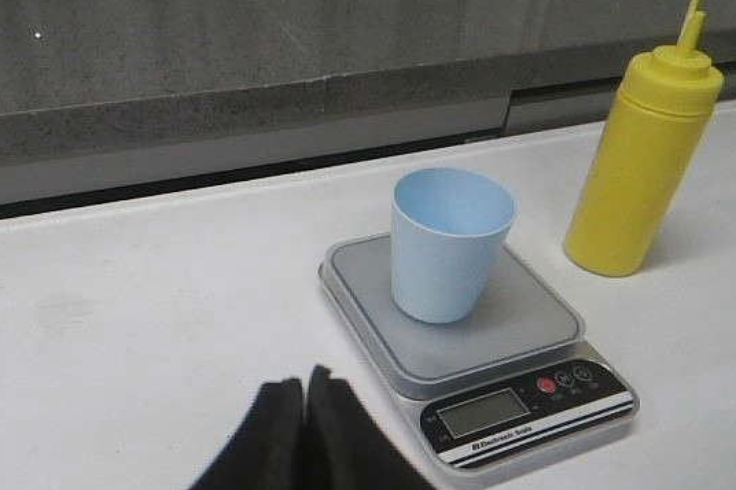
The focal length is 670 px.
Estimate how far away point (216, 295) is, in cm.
51.3
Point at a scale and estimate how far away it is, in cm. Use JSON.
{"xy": [501, 389], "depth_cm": 42.5}
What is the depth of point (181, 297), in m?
0.51
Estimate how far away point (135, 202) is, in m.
0.60
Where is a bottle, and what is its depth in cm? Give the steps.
Pixel: (669, 87)
Edges: (592, 271), (703, 13)
Span in pixels = sqrt((703 - 592)^2 + (271 - 13)^2) = 281 px
Physical span: about 20.1 cm
Depth = focal length * physical span / span in pixels = 670 * 20.1 / 281 = 47.9 cm
